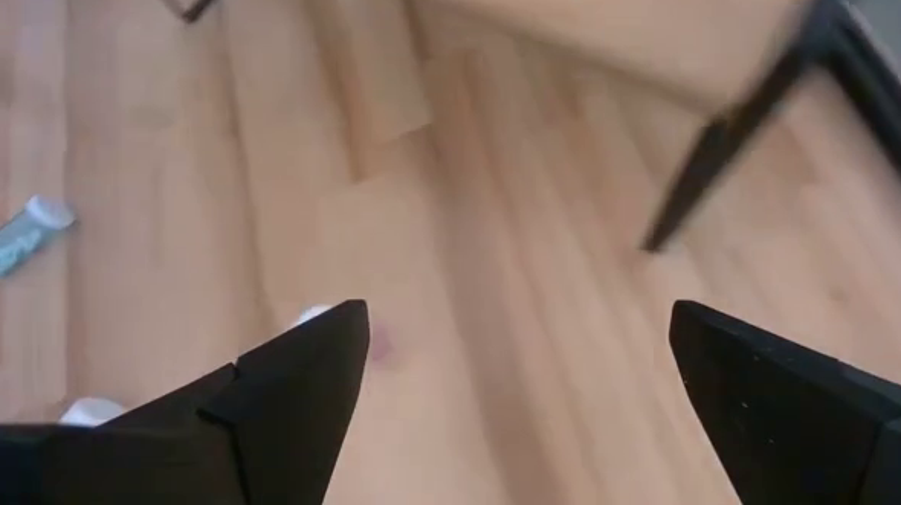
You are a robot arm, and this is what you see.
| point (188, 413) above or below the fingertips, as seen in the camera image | below |
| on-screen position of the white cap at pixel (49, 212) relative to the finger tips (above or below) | above |
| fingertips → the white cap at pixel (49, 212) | 38.2 cm |
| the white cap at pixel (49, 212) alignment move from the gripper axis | 30.5 cm to the left, then 5.1 cm down |
